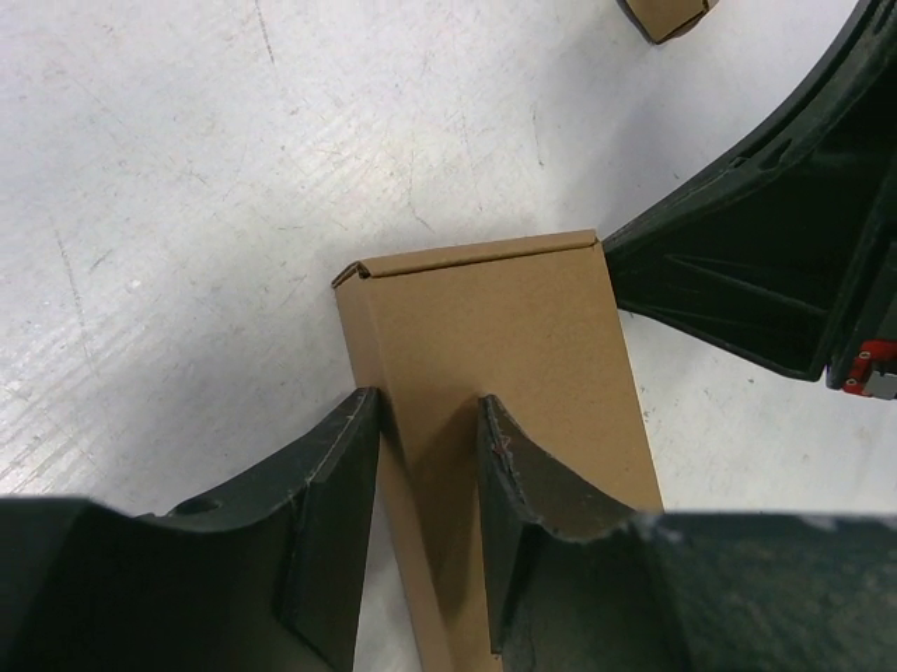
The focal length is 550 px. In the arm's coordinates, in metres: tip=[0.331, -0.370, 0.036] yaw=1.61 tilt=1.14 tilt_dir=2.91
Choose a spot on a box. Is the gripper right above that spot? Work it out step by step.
Box: pixel (512, 321)
Spot straight below the gripper: (427, 405)
Offset right in the picture ≈ 0.023 m
Offset up in the picture ≈ 0.024 m
Picture right, in the arm's axes = (cos(yaw), sin(yaw)) = (cos(1.61), sin(1.61)) = (-0.039, 0.999)
Picture up, in the arm's axes = (-sin(yaw), cos(yaw)) = (-0.999, -0.039)
Move = offset right × picture right + offset up × picture up = 0.023 × (-0.039, 0.999) + 0.024 × (-0.999, -0.039) = (-0.025, 0.022) m
Goal = tip + move = (0.331, -0.370) + (-0.025, 0.022) = (0.306, -0.348) m
Length of the move = √((-0.025)² + 0.022²) = 0.033 m
Lined up (within 0.02 m)? 0.033 ≥ 0.02, so no
